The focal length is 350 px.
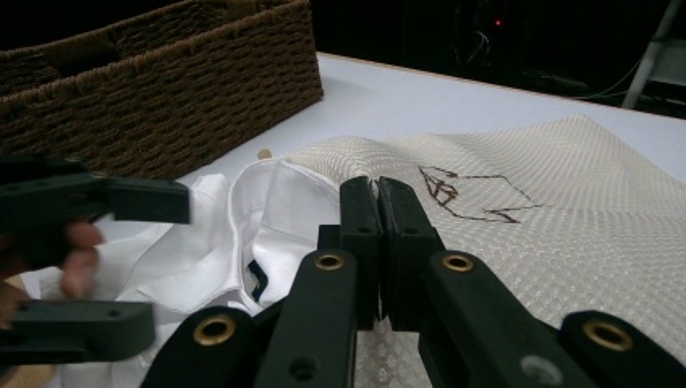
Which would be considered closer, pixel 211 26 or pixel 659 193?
pixel 659 193

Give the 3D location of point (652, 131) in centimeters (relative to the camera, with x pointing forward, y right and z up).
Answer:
(33.4, 29.7, 5.9)

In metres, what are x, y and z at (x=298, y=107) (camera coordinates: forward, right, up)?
(0.447, -0.056, 0.110)

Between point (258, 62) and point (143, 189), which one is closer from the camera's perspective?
point (143, 189)

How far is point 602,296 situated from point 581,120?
0.220 m

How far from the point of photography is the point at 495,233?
237 millimetres

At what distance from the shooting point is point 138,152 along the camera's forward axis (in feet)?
1.074

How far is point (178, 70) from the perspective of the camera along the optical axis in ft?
1.076

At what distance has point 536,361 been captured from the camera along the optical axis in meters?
0.048

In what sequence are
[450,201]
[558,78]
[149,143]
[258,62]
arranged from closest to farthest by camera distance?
1. [450,201]
2. [149,143]
3. [258,62]
4. [558,78]

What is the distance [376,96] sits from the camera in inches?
18.33

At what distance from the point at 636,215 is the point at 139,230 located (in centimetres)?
39.1

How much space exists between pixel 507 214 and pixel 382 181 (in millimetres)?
180

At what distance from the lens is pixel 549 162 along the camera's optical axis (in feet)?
0.983

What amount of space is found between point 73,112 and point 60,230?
0.158m

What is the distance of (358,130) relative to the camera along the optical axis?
40.1 centimetres

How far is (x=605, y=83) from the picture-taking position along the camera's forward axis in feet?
5.175

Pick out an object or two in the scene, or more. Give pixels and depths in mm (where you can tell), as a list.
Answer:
- mesh (526, 243)
- shirt (203, 249): 196 mm
